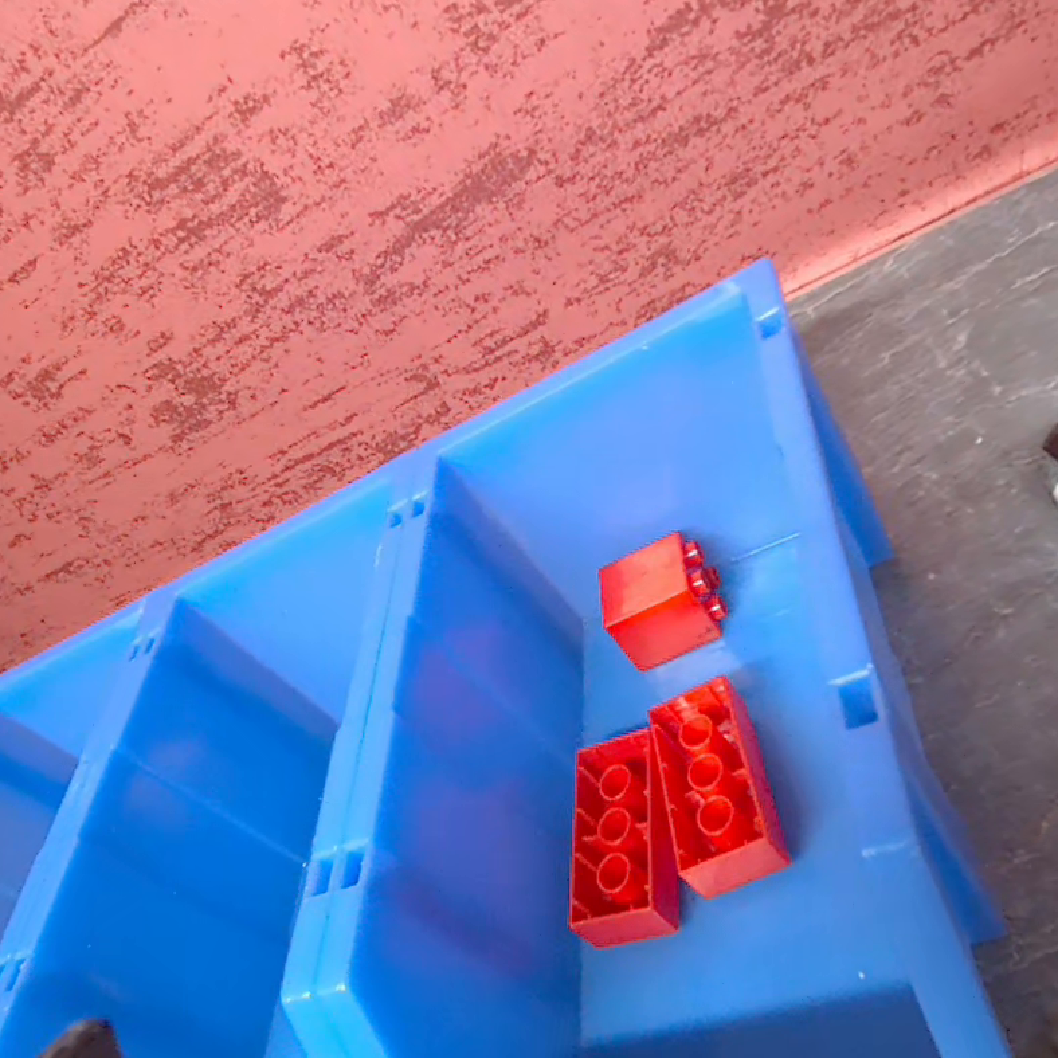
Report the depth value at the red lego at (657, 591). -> 356 mm
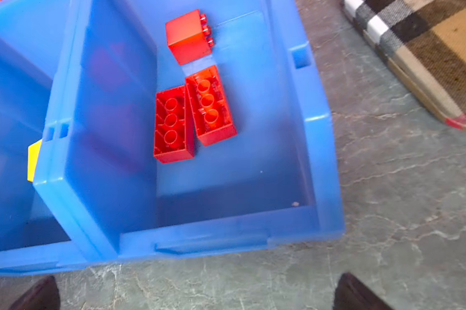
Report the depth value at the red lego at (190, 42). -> 283 mm
